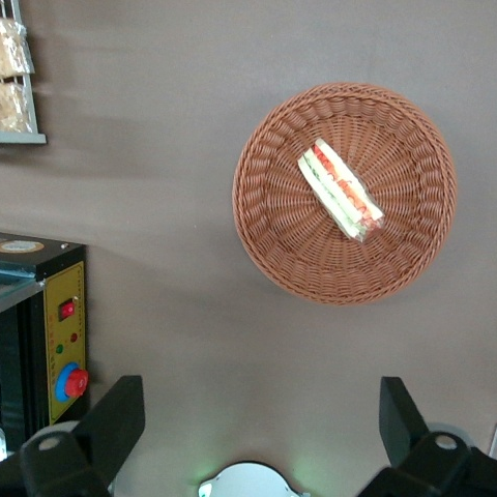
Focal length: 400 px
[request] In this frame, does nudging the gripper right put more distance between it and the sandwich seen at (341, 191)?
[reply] No
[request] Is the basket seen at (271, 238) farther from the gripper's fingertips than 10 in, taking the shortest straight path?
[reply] Yes
